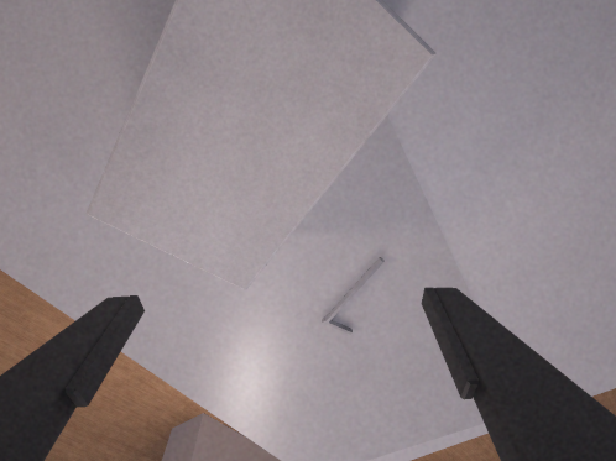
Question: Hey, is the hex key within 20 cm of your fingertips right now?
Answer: Yes.

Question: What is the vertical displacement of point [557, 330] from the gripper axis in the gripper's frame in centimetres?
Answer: Down 11.2 cm.

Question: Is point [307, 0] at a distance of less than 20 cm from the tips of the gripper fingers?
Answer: Yes.

